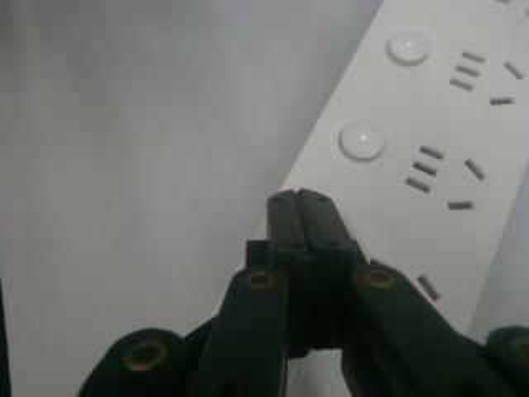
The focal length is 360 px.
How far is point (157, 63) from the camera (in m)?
0.18
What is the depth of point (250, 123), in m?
0.16
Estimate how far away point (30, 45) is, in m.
0.18
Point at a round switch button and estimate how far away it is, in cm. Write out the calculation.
Position in the image: (361, 141)
Edges: (338, 140), (384, 140)
Apparent span = 384 - 338 = 46 px
True span: about 1.5 cm
Distance from the camera = focal length * true span / apparent span = 360 * 1.5 / 46 = 11.7 cm
